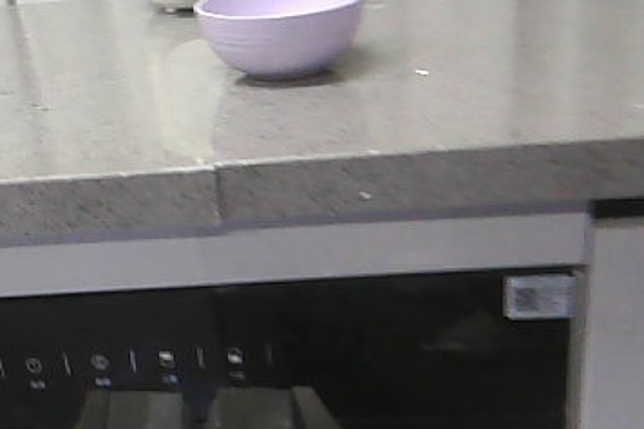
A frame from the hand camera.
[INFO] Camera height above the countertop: 20 cm
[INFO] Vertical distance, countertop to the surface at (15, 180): 0 cm
